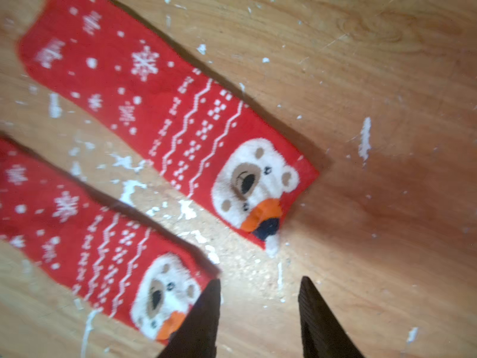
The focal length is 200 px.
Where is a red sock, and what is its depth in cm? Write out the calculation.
Pixel: (88, 51)
Edge pixels: (41, 15), (289, 207)
Size in pixels = sqrt((289 - 41)**2 + (207 - 15)**2) = 314 px
True size ~ 25.0 cm
Distance = focal length * true size / size in pixels = 200 * 25.0 / 314 = 15.9 cm
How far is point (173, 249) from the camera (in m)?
0.160
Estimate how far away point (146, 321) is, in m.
0.158
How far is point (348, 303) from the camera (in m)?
0.150
